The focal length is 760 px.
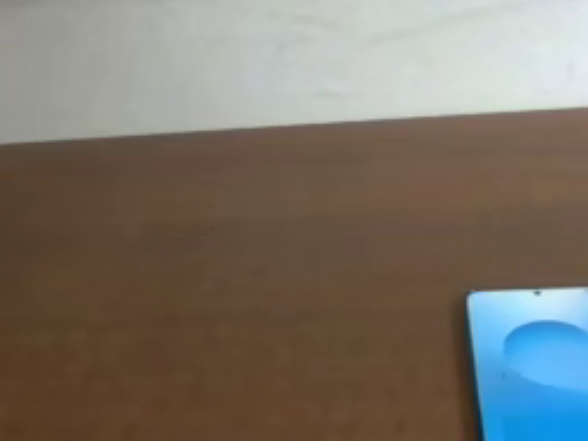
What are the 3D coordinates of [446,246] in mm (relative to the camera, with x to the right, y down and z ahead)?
(91, 15, 449)

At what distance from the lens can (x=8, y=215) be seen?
546mm

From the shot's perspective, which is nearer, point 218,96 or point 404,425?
point 404,425

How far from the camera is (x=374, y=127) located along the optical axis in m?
0.610

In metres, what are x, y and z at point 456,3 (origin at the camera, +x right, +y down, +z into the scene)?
(0.121, -0.162, 0.566)

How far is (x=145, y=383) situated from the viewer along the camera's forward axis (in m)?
0.372

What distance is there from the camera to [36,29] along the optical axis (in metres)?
0.610

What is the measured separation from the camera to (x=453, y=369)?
1.167ft

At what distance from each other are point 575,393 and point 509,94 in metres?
0.322

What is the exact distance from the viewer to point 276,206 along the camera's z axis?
0.516m

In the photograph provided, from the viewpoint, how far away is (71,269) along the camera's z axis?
0.472 meters

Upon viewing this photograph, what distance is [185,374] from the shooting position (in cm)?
37.5

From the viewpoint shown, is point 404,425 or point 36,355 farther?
point 36,355

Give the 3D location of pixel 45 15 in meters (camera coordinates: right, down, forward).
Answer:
(-0.197, -0.163, 0.604)

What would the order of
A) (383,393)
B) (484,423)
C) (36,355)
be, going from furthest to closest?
(36,355)
(383,393)
(484,423)

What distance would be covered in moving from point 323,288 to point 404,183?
13.1 cm

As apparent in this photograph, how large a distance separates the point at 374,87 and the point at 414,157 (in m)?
0.082

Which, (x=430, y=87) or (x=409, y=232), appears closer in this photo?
(x=409, y=232)

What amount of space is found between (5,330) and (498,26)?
1.331ft

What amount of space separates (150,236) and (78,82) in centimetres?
20.2

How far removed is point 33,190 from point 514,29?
38.5cm

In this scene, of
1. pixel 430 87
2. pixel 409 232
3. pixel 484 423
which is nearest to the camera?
pixel 484 423

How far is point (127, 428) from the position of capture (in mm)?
347
